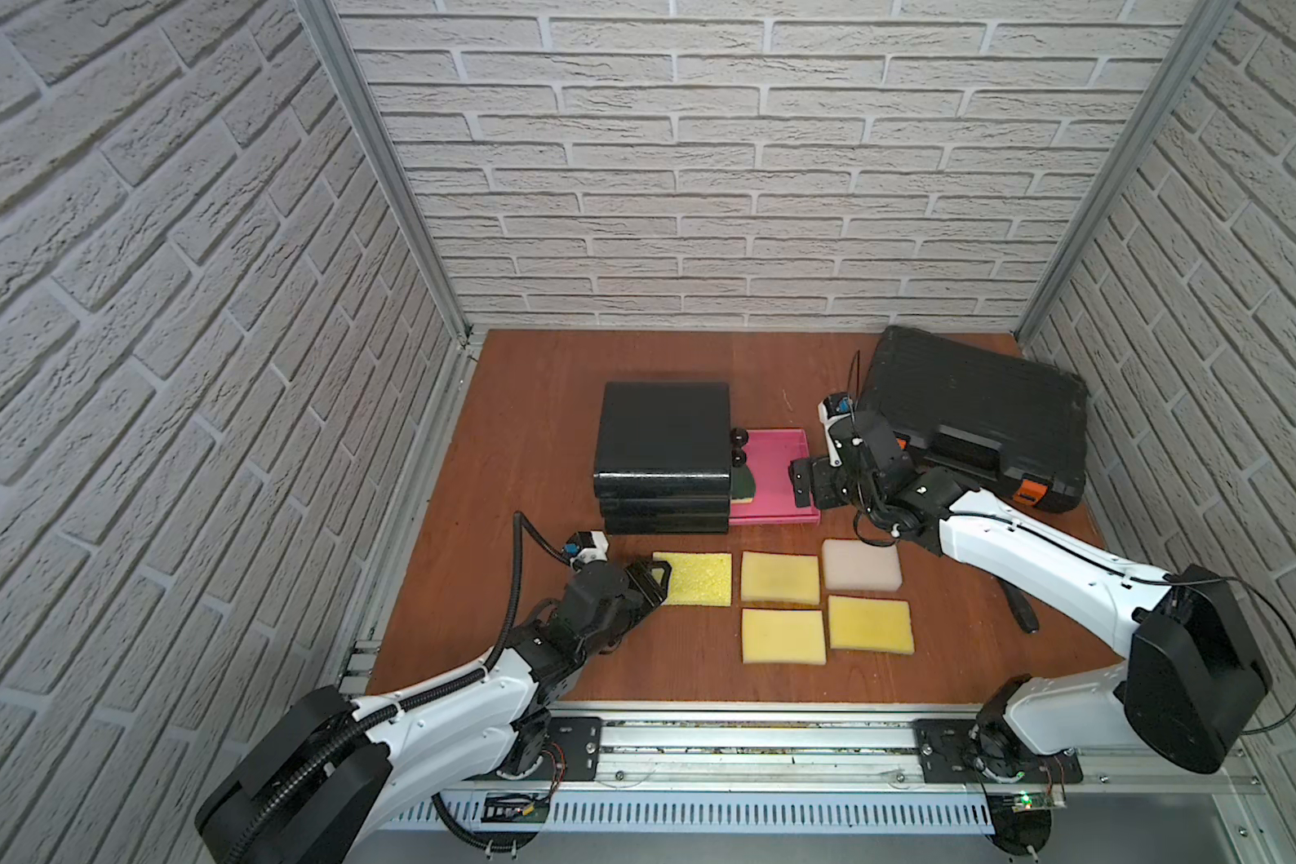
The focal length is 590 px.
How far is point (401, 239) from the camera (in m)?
1.049
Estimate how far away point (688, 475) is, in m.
0.806
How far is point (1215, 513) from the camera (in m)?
0.793
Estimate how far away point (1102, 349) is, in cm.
103.1
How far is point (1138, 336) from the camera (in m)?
0.939
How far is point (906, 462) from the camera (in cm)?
65.8
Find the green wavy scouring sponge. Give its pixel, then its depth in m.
(743, 490), 0.966 m
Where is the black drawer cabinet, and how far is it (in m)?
(663, 450), 0.835 m
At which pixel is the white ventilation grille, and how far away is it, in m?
(525, 815), 0.721 m
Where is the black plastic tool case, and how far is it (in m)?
(1016, 427), 1.001 m
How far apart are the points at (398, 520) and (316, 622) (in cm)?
21.0
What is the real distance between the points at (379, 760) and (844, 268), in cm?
101.9
